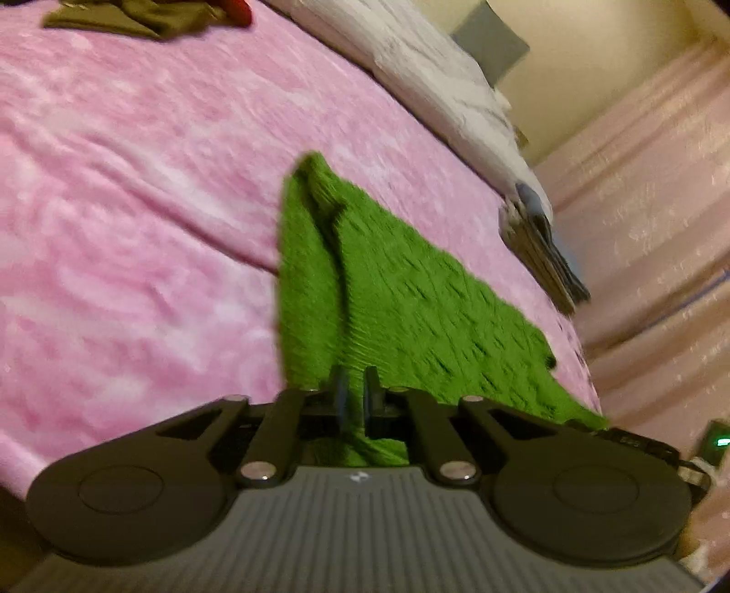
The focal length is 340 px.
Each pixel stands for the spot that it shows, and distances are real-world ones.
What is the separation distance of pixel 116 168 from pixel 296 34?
2.150 ft

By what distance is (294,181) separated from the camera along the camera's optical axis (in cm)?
28.5

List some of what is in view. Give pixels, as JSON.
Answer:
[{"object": "green knit", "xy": [410, 300]}]

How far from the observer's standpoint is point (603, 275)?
127.7 cm

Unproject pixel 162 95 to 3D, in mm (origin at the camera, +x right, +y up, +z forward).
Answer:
(-174, 178, 231)

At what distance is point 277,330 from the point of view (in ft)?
0.626

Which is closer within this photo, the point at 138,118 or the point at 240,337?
the point at 240,337

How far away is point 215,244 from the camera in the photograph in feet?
0.634

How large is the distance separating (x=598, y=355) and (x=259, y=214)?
1.478 meters

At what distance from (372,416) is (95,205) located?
173 millimetres

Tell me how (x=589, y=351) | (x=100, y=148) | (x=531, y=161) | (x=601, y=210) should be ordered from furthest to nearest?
1. (x=531, y=161)
2. (x=601, y=210)
3. (x=589, y=351)
4. (x=100, y=148)

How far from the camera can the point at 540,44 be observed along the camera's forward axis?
4.635 feet

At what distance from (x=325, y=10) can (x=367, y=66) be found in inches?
7.51

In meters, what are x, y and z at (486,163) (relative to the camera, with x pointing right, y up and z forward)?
(0.376, 0.385, 0.908)

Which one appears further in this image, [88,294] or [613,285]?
[613,285]

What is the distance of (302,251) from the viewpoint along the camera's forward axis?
228 millimetres

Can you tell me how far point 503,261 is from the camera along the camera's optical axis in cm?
64.6

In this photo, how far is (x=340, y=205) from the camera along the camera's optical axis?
10.42 inches
